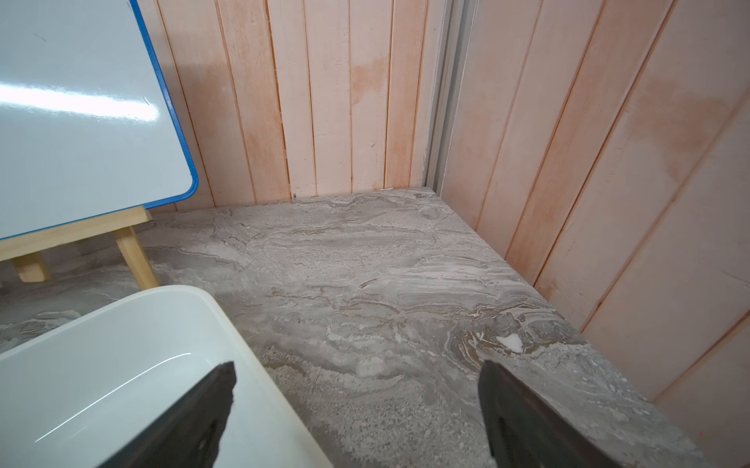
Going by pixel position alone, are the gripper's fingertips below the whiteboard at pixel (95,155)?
yes
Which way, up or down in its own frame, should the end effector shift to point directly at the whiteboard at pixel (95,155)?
up
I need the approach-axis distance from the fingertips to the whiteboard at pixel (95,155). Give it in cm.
18 cm
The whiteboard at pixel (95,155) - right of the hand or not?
no
